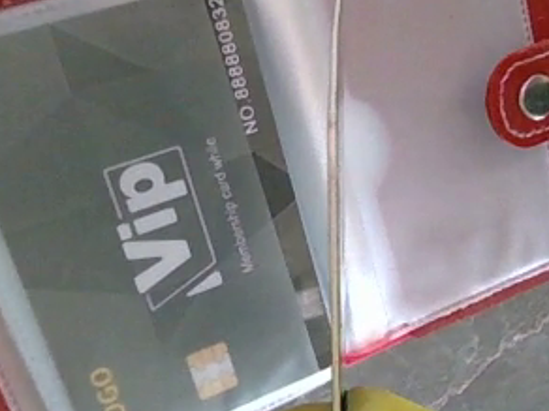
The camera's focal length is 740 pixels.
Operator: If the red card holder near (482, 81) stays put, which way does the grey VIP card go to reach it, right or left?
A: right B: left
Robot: A
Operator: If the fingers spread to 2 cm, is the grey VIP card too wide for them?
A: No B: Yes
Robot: B
